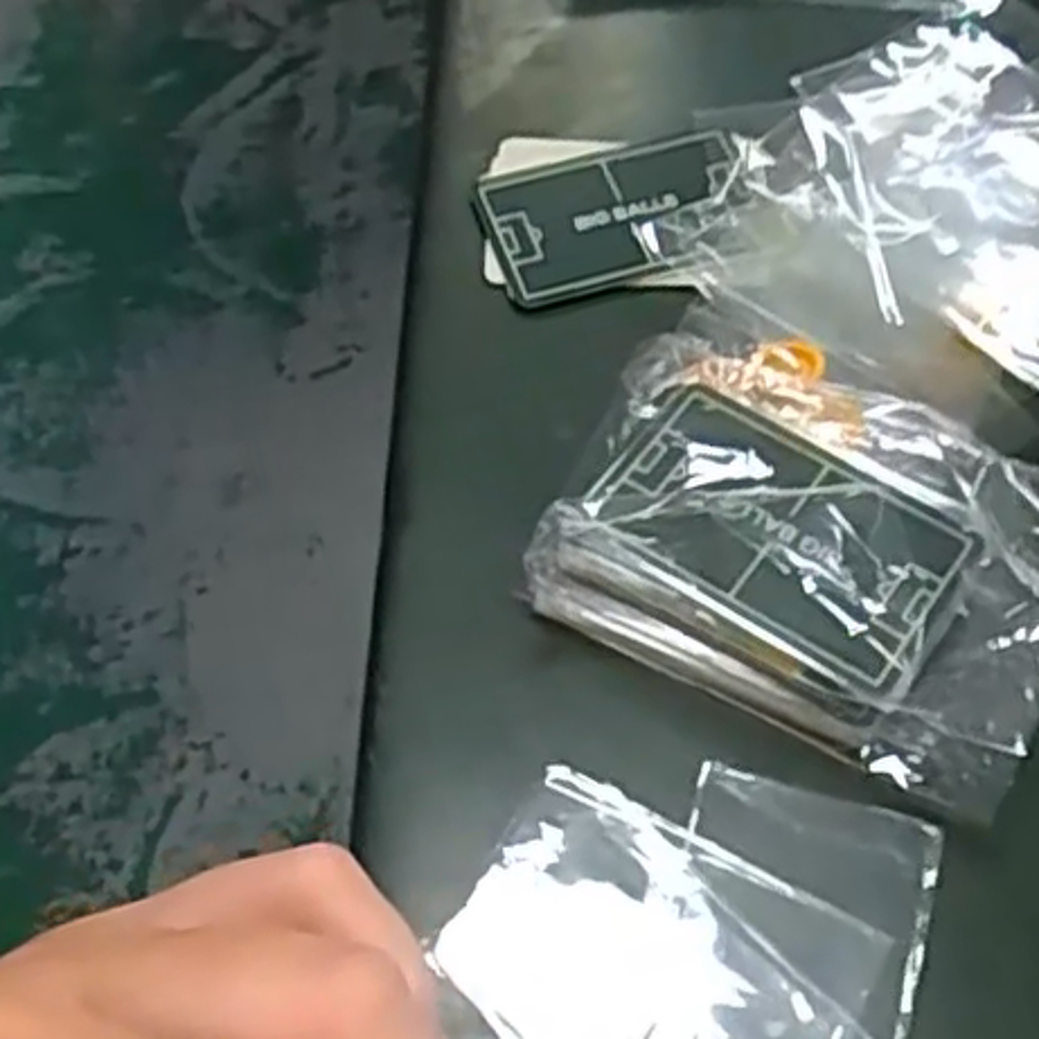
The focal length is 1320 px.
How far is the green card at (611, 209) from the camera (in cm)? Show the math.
Edges: (474, 211), (736, 167)
Physical size ≈ 8.1 cm
Size in the image = √((736 − 474)² + (211 − 167)²) = 266 px
Depth = focal length × physical size ÷ size in the image = 1320 × 8.1 ÷ 266 = 40.2 cm
